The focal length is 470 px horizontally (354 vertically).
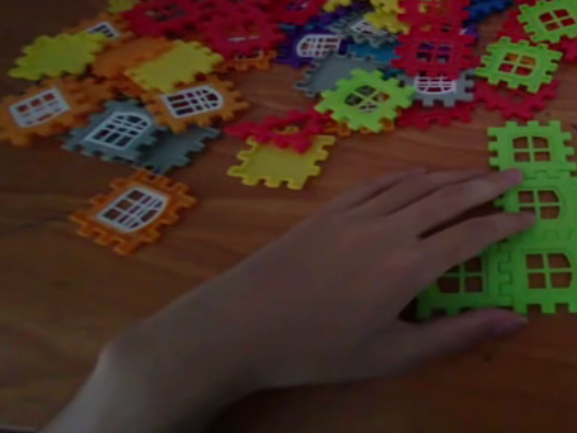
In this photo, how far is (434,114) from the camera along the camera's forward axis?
0.289 m

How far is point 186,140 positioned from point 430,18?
7.64 inches

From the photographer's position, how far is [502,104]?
0.276 metres

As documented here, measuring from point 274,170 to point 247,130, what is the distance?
1.66 inches

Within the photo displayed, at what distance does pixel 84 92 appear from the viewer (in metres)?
0.369

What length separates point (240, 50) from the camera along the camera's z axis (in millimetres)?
355

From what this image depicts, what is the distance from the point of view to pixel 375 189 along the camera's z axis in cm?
25.0

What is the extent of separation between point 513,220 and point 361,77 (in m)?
0.161

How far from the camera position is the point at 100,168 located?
1.139 feet

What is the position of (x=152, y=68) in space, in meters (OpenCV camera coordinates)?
(-0.090, -0.131, 0.355)

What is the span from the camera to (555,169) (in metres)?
0.248

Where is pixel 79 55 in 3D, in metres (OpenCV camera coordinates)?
(-0.143, -0.152, 0.390)

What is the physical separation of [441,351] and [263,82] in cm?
25.0

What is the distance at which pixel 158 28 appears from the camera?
37.7cm

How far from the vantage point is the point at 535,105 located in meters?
0.268

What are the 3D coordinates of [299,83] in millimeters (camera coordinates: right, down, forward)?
(1, -116, 329)
